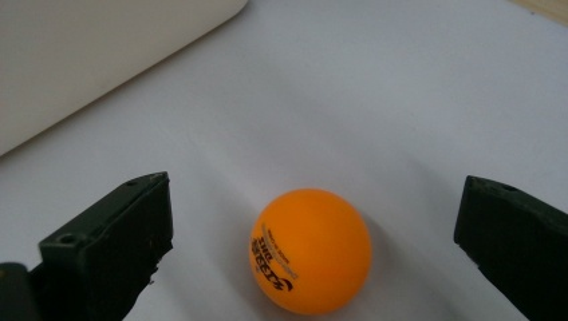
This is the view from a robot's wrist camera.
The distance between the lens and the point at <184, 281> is 11.3 centimetres.
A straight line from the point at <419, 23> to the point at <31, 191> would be 23.0 centimetres long.
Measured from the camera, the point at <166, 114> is 15.1 centimetres away.
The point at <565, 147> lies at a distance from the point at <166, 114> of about 19.7 centimetres.
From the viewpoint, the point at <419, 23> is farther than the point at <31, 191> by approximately 4.9 centimetres.
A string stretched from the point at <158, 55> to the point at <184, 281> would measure 11.3 centimetres.
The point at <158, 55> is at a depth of 15.2 centimetres.
